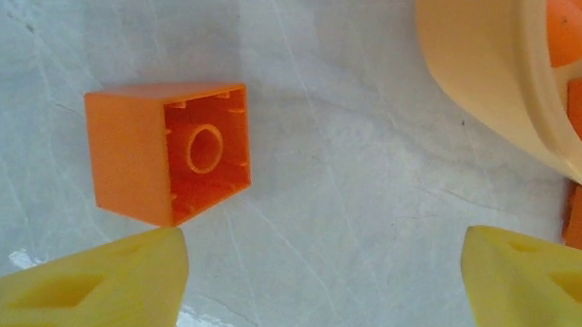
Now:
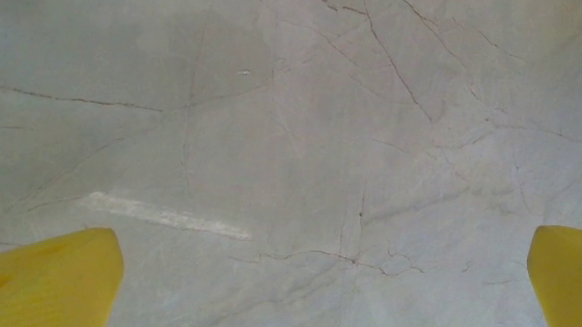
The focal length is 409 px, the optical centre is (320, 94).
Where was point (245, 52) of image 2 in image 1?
out of view
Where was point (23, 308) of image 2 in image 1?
on the gripper
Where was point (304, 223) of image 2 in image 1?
out of view
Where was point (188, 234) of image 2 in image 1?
out of view
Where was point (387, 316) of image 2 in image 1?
out of view
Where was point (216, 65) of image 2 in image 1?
out of view
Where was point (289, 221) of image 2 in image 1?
out of view
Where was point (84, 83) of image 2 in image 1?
out of view
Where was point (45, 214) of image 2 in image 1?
out of view
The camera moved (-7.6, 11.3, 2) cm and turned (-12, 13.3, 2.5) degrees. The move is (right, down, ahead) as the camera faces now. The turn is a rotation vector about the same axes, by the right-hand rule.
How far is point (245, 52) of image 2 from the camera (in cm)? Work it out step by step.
In image 1: out of view, so can't triangulate
Depth ~ 11.7 cm
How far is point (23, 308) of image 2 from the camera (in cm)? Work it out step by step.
In image 1: it moves with the camera, so can't triangulate
Depth ~ 6.5 cm
